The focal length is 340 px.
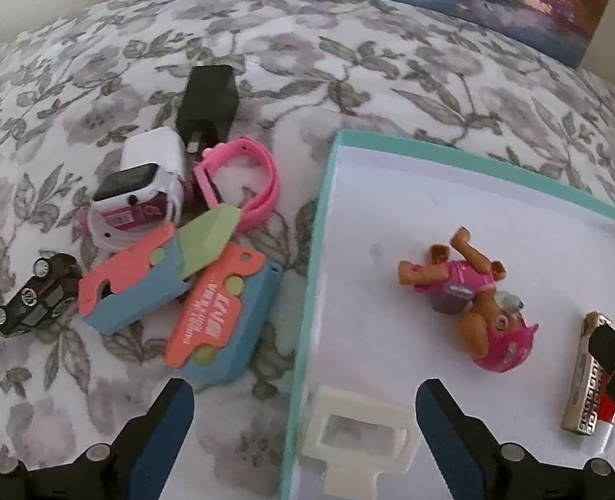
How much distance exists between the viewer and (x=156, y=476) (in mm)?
69

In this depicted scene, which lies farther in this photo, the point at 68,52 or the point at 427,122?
the point at 68,52

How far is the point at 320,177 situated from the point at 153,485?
0.191 m

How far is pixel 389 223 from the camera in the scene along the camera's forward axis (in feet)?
0.660

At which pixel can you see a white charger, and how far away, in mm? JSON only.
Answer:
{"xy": [154, 151], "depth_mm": 192}

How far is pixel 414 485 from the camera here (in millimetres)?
143

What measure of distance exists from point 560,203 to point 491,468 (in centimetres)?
22.2

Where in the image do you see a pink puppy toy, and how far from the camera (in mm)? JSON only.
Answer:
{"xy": [476, 306], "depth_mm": 155}

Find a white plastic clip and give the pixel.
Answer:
[357,445]

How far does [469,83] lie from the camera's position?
0.877ft

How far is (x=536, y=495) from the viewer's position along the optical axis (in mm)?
47

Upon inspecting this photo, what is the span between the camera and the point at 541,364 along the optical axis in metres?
0.168

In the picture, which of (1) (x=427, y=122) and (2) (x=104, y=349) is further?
(1) (x=427, y=122)

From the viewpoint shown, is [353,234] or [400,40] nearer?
[353,234]

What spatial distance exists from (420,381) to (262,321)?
0.295 ft

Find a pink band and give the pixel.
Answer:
(243, 178)

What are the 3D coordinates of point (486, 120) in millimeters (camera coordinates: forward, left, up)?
(247, -151, 114)

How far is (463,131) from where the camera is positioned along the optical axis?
0.240m

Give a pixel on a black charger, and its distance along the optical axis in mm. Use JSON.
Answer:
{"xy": [210, 100], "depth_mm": 196}

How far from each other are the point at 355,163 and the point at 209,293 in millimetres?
121

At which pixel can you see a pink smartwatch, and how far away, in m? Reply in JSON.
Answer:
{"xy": [132, 201], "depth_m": 0.155}

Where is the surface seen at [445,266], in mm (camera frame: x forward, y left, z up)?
(169, -73, -7)

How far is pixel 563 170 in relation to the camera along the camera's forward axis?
0.235 m
